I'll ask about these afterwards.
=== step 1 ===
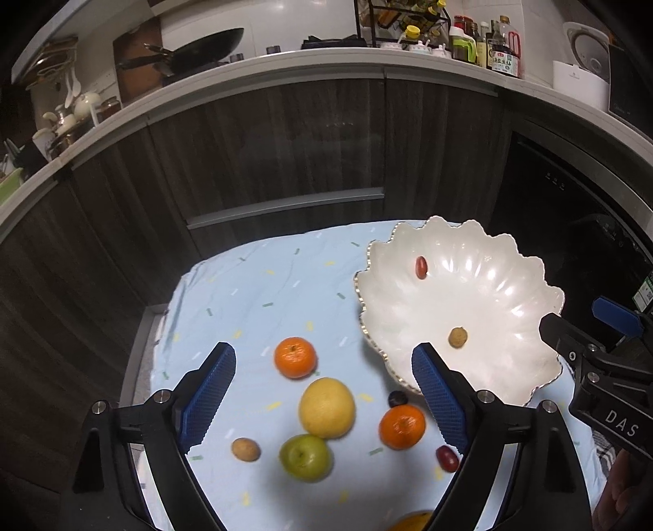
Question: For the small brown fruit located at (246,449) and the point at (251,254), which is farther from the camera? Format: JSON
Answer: {"result": "point at (251,254)"}

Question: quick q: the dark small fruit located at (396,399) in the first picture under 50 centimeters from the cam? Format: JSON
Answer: {"result": true}

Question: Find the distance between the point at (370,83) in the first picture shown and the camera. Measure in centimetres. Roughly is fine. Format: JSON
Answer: {"result_cm": 45}

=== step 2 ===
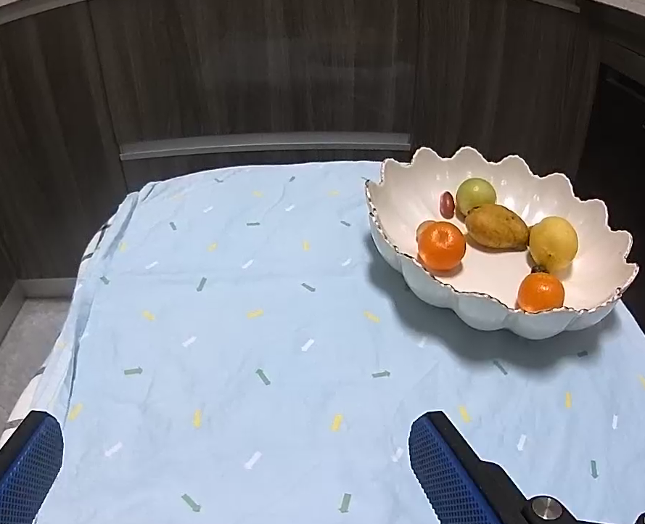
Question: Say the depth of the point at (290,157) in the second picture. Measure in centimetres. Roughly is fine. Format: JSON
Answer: {"result_cm": 87}

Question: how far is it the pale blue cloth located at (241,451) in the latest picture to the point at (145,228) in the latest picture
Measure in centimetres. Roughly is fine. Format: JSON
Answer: {"result_cm": 30}

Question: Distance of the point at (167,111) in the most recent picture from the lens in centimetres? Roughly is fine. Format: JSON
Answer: {"result_cm": 79}

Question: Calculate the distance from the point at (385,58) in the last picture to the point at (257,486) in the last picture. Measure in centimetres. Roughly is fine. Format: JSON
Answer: {"result_cm": 75}

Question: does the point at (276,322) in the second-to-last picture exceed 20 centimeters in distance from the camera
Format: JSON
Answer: {"result": true}

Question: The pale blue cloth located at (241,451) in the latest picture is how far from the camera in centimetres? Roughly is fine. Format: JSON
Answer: {"result_cm": 27}

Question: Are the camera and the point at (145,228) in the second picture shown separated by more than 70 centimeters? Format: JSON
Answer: {"result": false}

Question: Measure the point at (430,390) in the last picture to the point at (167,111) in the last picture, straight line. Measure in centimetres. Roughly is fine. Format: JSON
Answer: {"result_cm": 71}

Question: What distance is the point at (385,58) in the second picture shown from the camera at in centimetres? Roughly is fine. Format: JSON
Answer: {"result_cm": 77}

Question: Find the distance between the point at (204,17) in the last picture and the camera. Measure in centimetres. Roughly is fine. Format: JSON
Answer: {"result_cm": 69}

